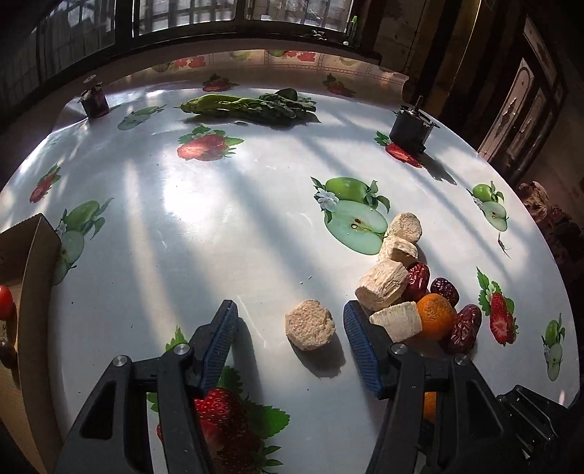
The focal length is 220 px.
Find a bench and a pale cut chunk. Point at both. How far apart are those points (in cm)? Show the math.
Bench: at (226, 233), depth ~ 15.3 cm
Pale cut chunk: at (310, 325), depth ~ 10.9 cm
Gap in the image plane ~ 7.4 cm
Depth gap = 15.3 - 10.9 = 4.4 cm
Total distance = sqrt(gap in the image plane**2 + depth gap**2) = sqrt(7.4**2 + 4.4**2) = 8.6 cm
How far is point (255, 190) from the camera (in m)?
0.183
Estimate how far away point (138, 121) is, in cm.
25.1
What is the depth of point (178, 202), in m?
0.164
